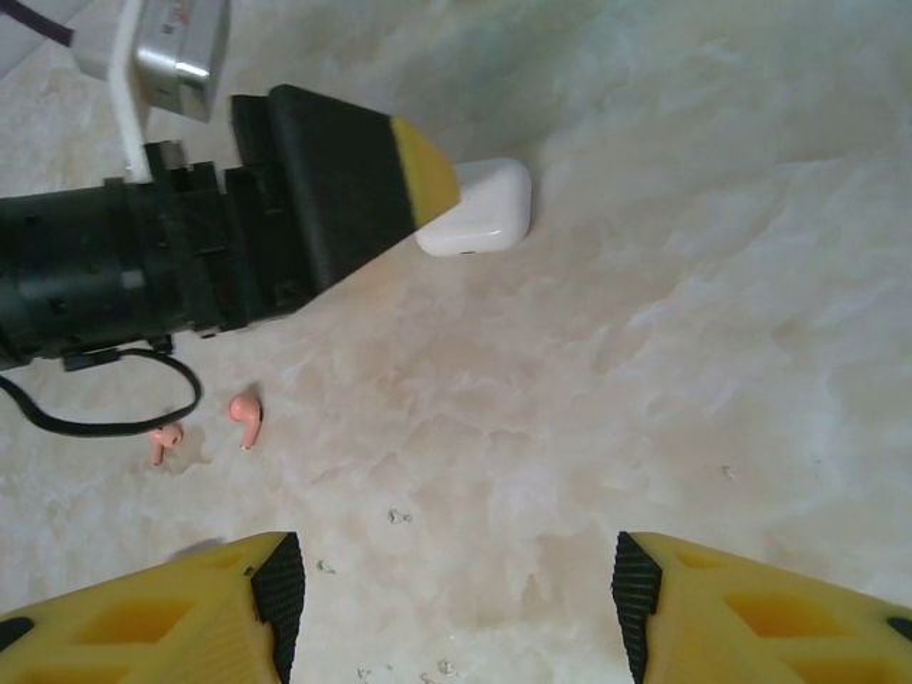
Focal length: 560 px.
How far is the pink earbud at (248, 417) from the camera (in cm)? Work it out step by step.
Physical size ≈ 2.6 cm
Edge pixels: (240, 395), (256, 438)
Size in pixels = √((256 - 240)² + (438 - 395)²) = 46 px
Distance from the camera = focal length × physical size / size in pixels = 560 × 2.6 / 46 = 31.7 cm
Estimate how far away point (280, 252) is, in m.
0.163
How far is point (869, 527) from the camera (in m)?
0.192
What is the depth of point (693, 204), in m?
0.236
